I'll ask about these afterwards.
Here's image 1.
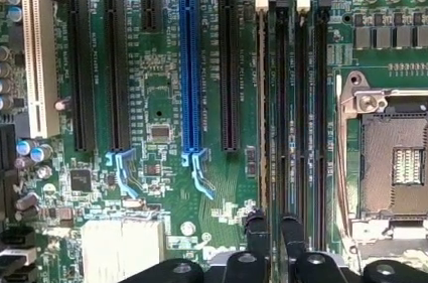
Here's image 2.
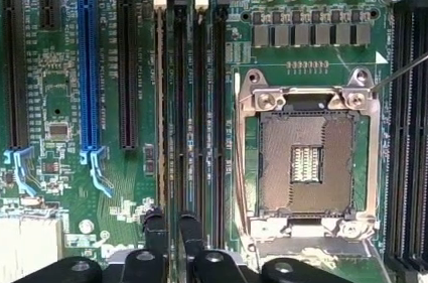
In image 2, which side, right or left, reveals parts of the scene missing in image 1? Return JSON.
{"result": "right"}
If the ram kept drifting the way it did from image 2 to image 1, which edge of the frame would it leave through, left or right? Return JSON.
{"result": "right"}
